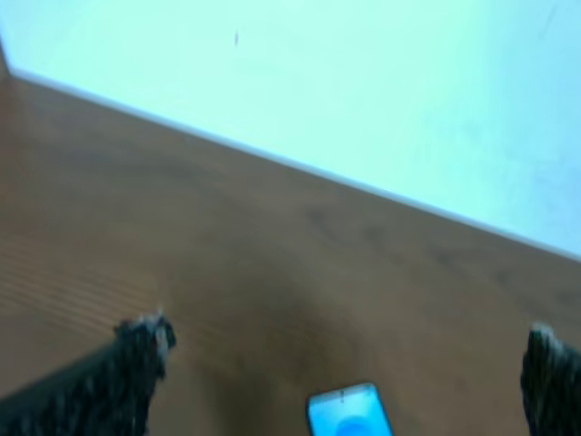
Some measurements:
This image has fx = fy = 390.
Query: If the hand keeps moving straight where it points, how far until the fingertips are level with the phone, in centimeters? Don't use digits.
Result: Nineteen centimetres
